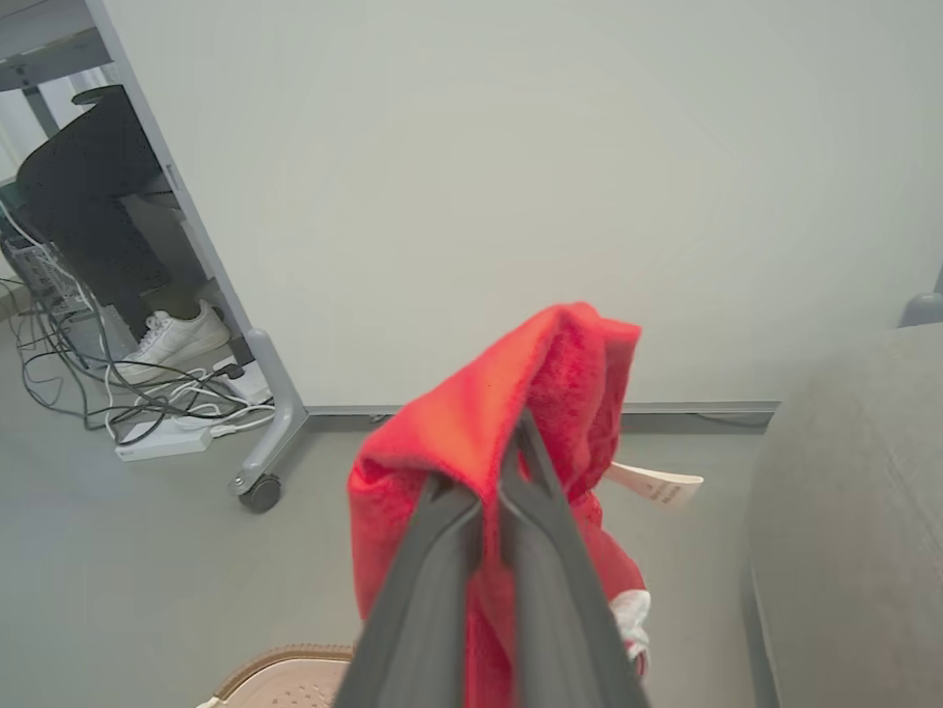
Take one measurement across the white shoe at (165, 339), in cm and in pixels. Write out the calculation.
Real span ≈ 13.9 cm
Opposite edges: (151, 317), (180, 362)
Span in pixels = √((180 - 151)² + (362 - 317)²) = 54 px
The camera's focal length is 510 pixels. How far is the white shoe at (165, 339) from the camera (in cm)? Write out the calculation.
Distance from the camera = focal length × real span / span in pixels = 510 × 13.9 / 54 = 131.3 cm
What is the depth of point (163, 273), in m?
1.338
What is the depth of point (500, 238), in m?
0.679
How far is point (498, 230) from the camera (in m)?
0.674
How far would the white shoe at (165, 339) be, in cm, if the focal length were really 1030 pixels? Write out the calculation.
Distance from the camera = focal length × real span / span in pixels = 1030 × 13.9 / 54 = 265.1 cm
